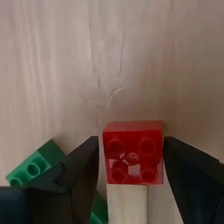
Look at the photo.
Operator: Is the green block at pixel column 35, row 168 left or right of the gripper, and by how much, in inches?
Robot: 2.2 in to the left
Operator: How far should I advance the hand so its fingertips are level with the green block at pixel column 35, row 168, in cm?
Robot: 0.6 cm
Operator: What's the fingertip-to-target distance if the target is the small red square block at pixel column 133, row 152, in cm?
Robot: 0.6 cm
